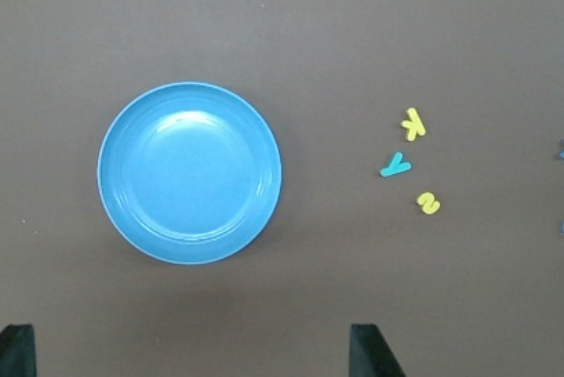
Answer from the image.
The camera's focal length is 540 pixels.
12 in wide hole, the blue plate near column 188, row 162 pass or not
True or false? True
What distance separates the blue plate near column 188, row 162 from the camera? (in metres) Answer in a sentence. The estimated depth of the blue plate near column 188, row 162 from the camera is 0.593 m.
